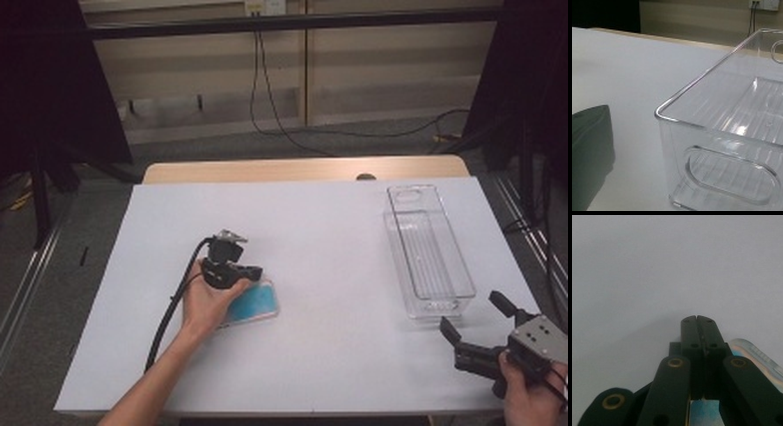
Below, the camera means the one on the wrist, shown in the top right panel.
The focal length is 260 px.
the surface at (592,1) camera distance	153 cm
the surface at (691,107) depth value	20 cm
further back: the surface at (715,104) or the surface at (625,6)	The surface at (625,6)
